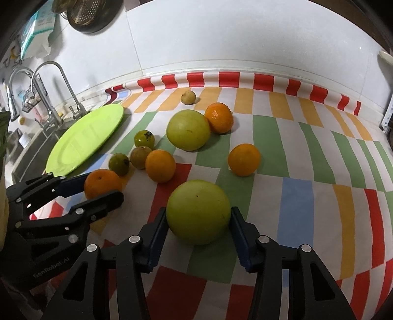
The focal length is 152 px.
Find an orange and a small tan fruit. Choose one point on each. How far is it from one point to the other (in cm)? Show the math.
Orange: pixel (219, 118), depth ≈ 17.4 cm
Small tan fruit: pixel (188, 97), depth ≈ 24.6 cm
Gap in the image plane ≈ 7.8 cm
Depth gap = 24.6 - 17.4 = 7.2 cm
Total distance = √(gap in the image plane² + depth gap²) = √(7.8² + 7.2²) = 10.6 cm
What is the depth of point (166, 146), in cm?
19.6
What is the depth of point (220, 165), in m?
0.165
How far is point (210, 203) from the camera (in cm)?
9.3
